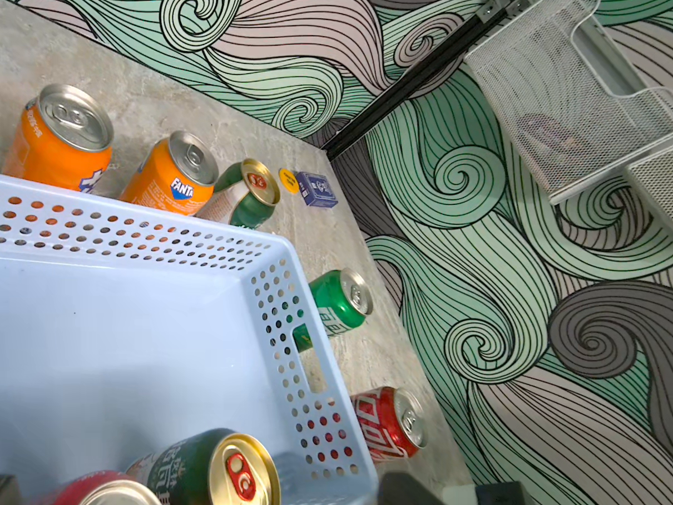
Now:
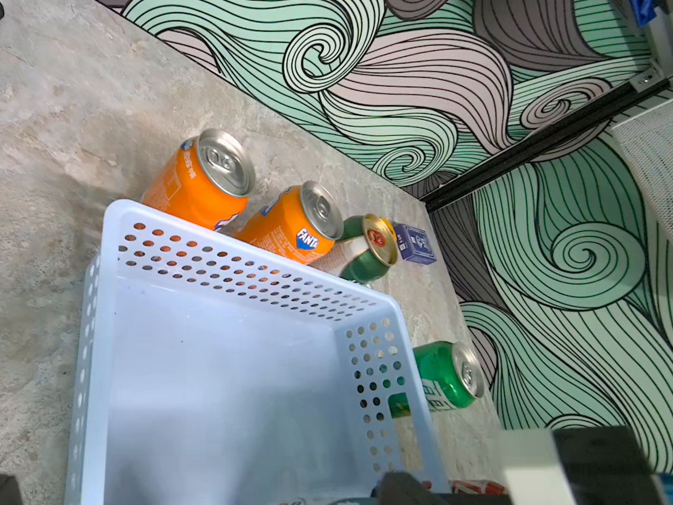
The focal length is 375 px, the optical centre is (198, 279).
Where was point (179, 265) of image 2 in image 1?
[54, 235]
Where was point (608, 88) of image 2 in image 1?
[460, 22]
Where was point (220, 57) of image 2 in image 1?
[92, 20]
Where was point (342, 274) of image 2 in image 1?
[231, 221]
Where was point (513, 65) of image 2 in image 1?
[377, 6]
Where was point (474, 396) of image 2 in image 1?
[364, 314]
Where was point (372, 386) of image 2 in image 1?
[278, 324]
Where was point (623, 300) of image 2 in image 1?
[492, 212]
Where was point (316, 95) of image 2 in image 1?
[201, 53]
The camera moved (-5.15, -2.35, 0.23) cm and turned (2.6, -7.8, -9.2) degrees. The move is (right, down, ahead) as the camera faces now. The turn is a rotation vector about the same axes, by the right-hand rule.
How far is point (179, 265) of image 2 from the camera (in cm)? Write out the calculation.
Same point in image 1: (54, 235)
Lens distortion: small
With the camera's turn undone = (54, 235) rotated by (-2.6, 7.8, 9.2) degrees = (117, 236)
Shift in x = 117 - 179 = -62 px
Pixels from centre = 117 - 198 = -81 px
Depth = (focal length * move right - pixels from centre * move ahead) / shift = (375 * (-5.15) - (-81) * 0.23) / (-62) = (-1931.25 - (-18.63)) / (-62) = -1912.62 / (-62) = 30.8 cm
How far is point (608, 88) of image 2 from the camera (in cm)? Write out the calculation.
Same point in image 1: (460, 22)
Lens distortion: small, but non-square pixels can throw off triangulation
Depth by eye ≈ 63.8 cm
